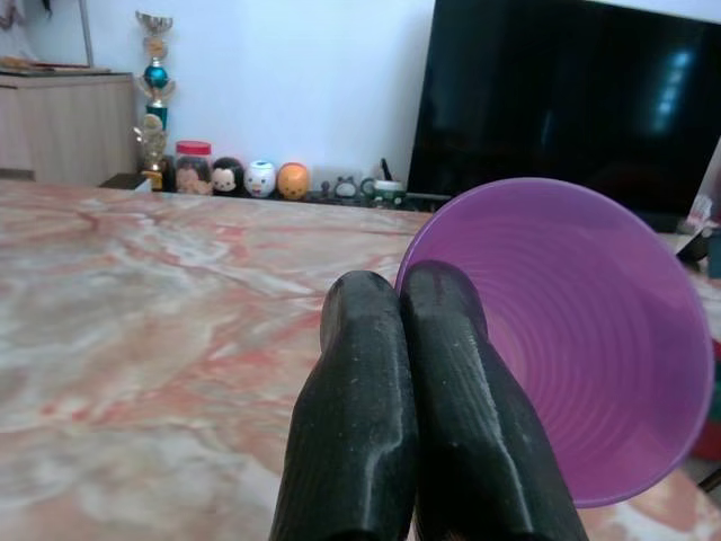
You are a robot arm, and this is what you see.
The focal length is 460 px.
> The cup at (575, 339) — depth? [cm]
13.7cm.
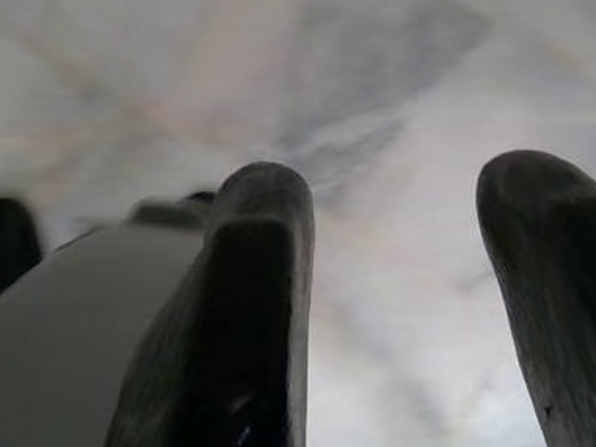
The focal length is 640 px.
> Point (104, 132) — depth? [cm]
61.6cm.
